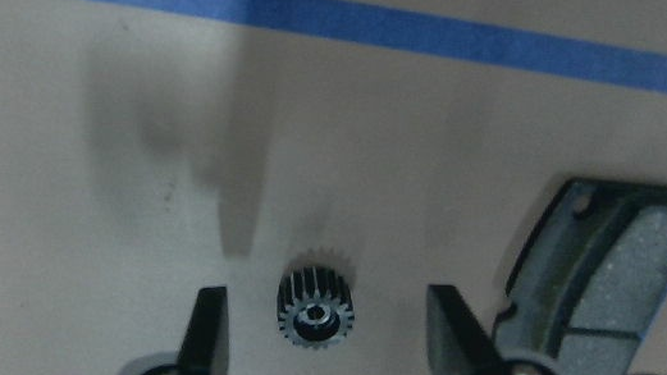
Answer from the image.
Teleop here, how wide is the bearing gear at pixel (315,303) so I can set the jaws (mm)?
approx. 21 millimeters
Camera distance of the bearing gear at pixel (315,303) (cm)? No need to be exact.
approx. 17 centimeters
